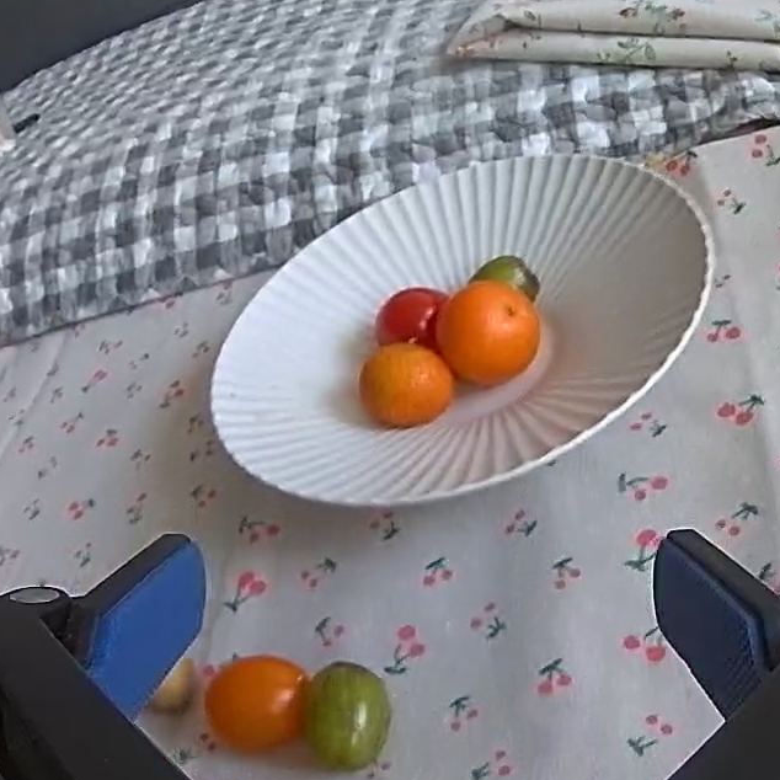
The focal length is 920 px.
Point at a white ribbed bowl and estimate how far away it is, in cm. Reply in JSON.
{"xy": [628, 229], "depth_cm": 39.0}
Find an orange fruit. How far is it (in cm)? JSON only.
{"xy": [255, 703], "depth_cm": 27.7}
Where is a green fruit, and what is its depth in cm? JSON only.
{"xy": [347, 715], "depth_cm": 26.2}
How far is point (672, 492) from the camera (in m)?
0.311
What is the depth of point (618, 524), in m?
0.308
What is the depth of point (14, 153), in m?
0.737
